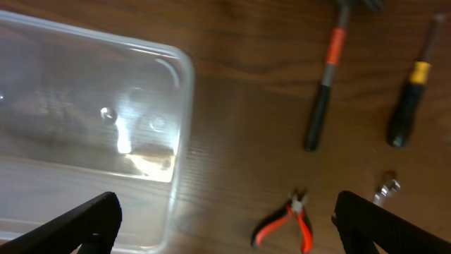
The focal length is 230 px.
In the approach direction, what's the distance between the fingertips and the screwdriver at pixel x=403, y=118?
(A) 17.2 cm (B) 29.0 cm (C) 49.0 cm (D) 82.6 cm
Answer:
(A) 17.2 cm
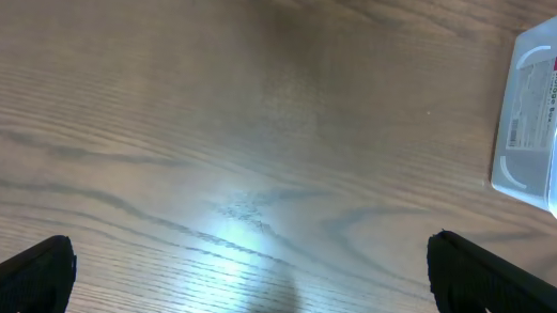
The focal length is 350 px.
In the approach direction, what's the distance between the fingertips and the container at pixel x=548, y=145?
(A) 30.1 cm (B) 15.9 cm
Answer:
(B) 15.9 cm
